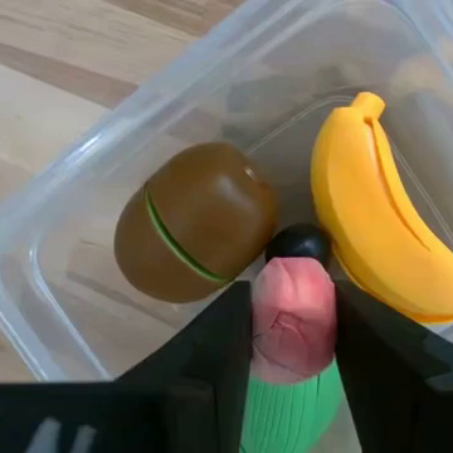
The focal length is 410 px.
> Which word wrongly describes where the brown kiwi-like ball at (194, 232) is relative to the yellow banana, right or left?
right
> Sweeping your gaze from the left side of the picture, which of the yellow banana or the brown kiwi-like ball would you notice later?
the yellow banana
